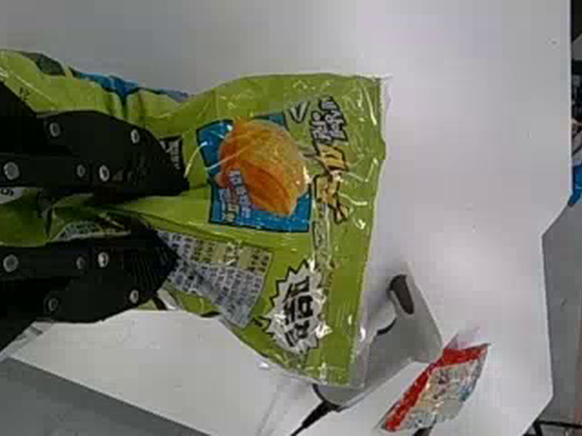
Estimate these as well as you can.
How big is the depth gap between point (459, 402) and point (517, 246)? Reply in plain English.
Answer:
By about 5.7 in.
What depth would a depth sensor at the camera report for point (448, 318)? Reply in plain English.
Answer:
22.4 in from the camera.
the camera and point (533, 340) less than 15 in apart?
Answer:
nope
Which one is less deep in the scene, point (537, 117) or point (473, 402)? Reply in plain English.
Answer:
It looks like point (537, 117) is nearer.
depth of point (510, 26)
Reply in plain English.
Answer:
Its depth is about 15.0 in.
